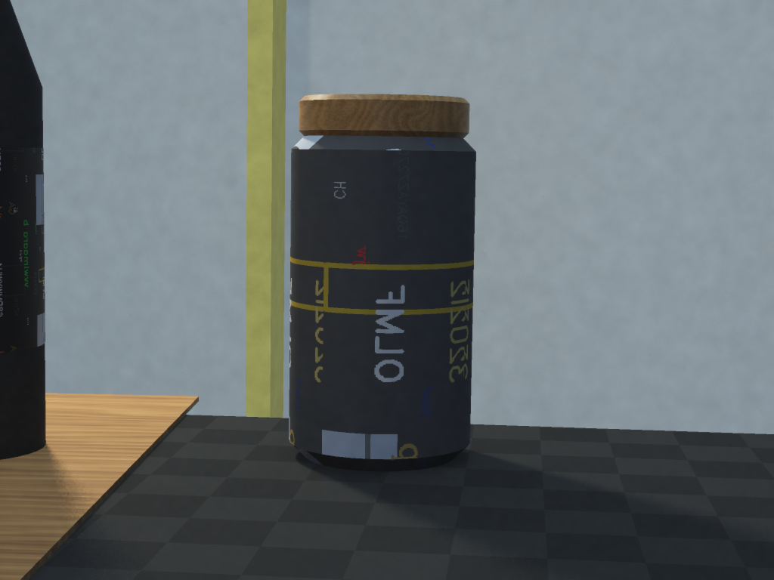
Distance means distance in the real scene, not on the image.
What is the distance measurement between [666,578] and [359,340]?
0.516 ft

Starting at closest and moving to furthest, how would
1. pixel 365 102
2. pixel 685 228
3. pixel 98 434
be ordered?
pixel 365 102
pixel 98 434
pixel 685 228

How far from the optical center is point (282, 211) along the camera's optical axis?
126.03 inches

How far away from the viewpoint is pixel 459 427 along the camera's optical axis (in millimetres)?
521

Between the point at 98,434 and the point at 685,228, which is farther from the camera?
the point at 685,228

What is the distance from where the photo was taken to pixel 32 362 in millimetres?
521

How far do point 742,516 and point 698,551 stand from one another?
0.047 meters

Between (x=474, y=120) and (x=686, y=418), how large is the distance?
3.138ft

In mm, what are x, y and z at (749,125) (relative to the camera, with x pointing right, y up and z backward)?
(902, 409, -3442)

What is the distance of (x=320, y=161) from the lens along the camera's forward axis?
0.502 m

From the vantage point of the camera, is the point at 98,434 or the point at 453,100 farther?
the point at 98,434

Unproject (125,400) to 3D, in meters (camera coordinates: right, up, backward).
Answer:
(-0.120, -0.051, -0.636)

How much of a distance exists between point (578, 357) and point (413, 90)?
843 mm

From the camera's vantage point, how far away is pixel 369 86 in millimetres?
3771

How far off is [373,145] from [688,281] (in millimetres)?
3128

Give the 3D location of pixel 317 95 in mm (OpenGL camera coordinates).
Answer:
(-26, 72, -508)

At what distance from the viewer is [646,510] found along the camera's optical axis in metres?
0.460

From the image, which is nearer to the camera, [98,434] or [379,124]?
[379,124]

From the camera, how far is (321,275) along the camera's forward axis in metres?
0.506

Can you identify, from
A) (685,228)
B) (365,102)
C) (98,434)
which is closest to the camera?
(365,102)

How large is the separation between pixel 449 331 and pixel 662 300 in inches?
122.75

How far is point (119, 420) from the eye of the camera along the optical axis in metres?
0.589

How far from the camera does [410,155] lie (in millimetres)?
495
